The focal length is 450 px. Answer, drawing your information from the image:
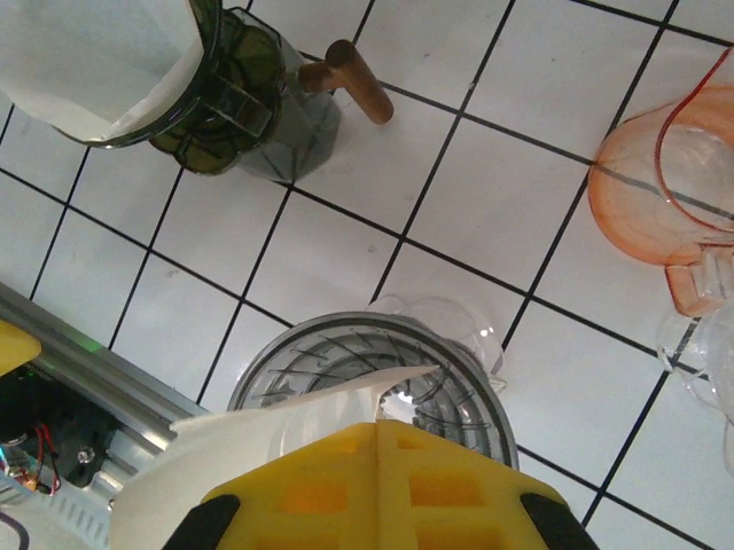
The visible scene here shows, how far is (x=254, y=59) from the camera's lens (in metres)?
0.26

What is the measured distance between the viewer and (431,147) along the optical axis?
335 millimetres

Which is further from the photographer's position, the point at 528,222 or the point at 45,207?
the point at 45,207

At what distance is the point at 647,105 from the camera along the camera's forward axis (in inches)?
11.82

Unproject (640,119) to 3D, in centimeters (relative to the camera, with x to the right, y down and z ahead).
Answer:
(18.2, -10.7, 29.8)

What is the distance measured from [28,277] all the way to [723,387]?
1.876 feet

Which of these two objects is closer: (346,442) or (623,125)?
(346,442)

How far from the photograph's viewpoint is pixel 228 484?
2.65 inches

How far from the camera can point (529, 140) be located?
31.8 centimetres

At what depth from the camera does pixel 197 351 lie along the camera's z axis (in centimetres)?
38.1

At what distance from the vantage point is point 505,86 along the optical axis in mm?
322

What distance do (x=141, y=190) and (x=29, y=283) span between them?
15.0 centimetres

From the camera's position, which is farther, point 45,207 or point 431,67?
point 45,207

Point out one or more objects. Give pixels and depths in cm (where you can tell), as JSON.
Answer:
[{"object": "wooden handle", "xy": [350, 80], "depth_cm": 26.7}, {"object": "green dripper", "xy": [212, 86], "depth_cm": 19.2}, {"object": "white paper coffee filter", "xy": [275, 442]}, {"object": "orange glass jug", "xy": [665, 182]}, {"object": "clear ribbed dripper", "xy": [344, 361]}]

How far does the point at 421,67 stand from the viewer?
0.34 meters

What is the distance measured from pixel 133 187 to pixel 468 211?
0.29 meters

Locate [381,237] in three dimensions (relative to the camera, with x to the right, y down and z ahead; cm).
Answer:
(1.1, -3.2, 34.4)

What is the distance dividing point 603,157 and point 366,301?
19.3 cm
